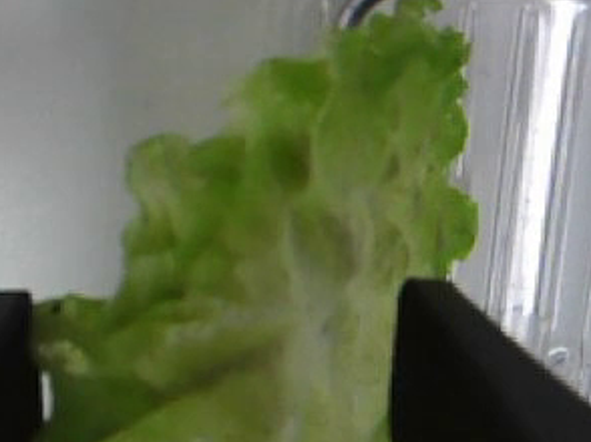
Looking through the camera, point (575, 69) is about 19.9 centimeters away.
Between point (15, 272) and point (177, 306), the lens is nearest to point (177, 306).
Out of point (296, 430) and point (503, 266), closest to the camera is point (296, 430).
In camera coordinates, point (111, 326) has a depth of 11.5 centimeters.
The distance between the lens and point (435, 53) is 13.9 centimeters.
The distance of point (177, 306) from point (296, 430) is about 3.3 centimeters.
